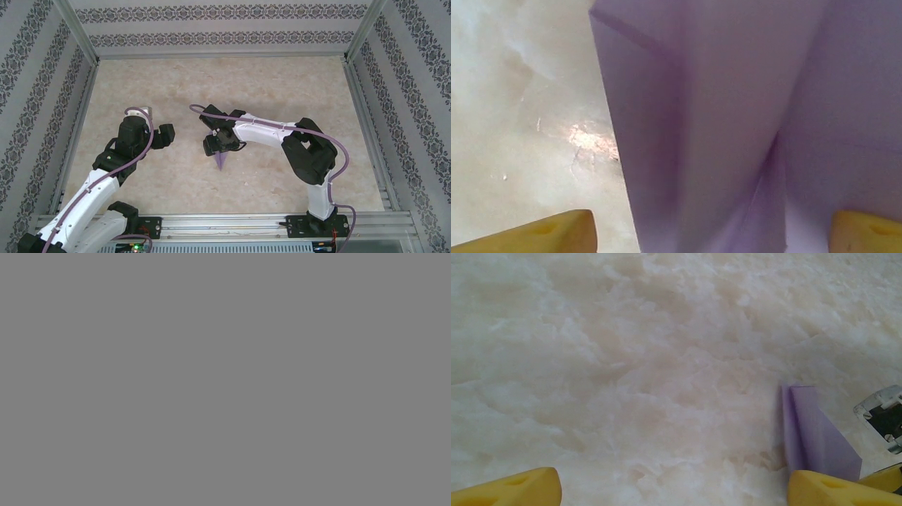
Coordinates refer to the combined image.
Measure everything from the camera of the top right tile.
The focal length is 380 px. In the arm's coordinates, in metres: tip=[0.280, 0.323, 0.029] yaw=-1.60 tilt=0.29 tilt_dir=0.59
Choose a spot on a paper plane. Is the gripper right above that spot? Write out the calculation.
Paper plane: at (788, 90)
Going straight down, the gripper lands at: (724, 192)
Gap right in the image ≈ 0.017 m
Gap up in the image ≈ 0.032 m
Image right, in the arm's axes = (cos(yaw), sin(yaw)) = (cos(-1.60), sin(-1.60)) = (-0.029, -1.000)
Image up, in the arm's axes = (-sin(yaw), cos(yaw)) = (1.000, -0.029)
Move = gap right · image right + gap up · image up = 0.017 · (-0.029, -1.000) + 0.032 · (1.000, -0.029) = (0.032, -0.018) m
Goal = tip + move = (0.280, 0.323) + (0.032, -0.018) = (0.312, 0.305) m
Distance to move = √(0.032² + (-0.018)²) = 0.037 m
Lined up (within 0.02 m)? 0.037 ≥ 0.02, so no
